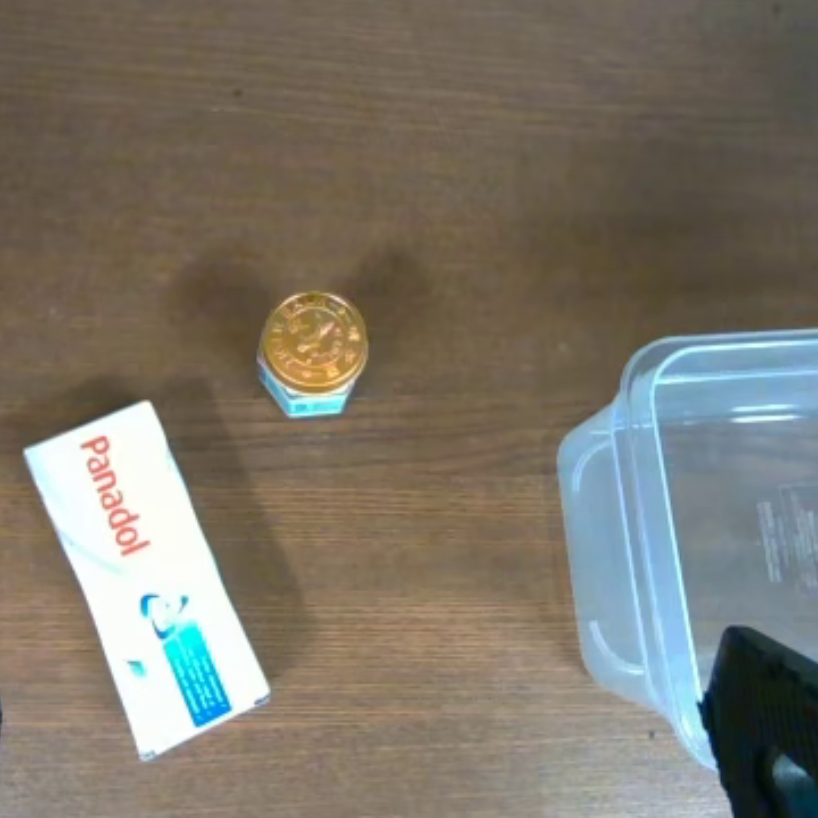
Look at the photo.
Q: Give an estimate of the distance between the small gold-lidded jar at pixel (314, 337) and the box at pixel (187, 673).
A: About 12.9 centimetres.
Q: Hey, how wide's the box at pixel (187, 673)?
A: About 4.5 centimetres.
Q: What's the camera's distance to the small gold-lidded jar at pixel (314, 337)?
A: About 27.5 centimetres.
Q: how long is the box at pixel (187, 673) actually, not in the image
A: About 12.0 centimetres.
